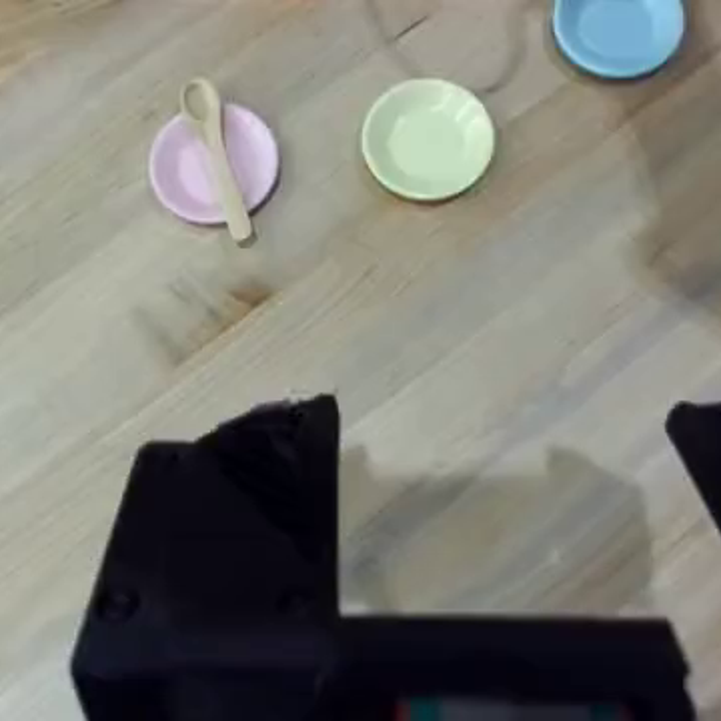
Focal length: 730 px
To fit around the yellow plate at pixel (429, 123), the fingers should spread eight centimetres.
